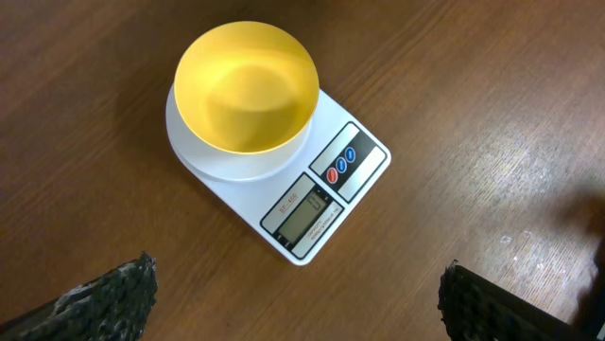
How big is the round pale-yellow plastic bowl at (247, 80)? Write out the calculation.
Physical size: about 12.0 cm
Edge pixels: (174, 88), (319, 88)
Size in the image = 319 - 174 = 145 px
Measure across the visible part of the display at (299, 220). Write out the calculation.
Physical size: about 5.2 cm
Edge pixels: (285, 237), (320, 197)
Size in the image = sqrt((320 - 285)^2 + (237 - 197)^2) = 53 px
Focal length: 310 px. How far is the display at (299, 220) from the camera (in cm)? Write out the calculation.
Depth = focal length * physical size / size in the image = 310 * 5.2 / 53 = 30.4 cm
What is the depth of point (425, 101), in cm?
35.9
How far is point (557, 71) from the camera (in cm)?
38.0
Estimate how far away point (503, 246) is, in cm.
33.1
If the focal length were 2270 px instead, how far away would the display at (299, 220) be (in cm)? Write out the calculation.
Depth = focal length * physical size / size in the image = 2270 * 5.2 / 53 = 222.7 cm
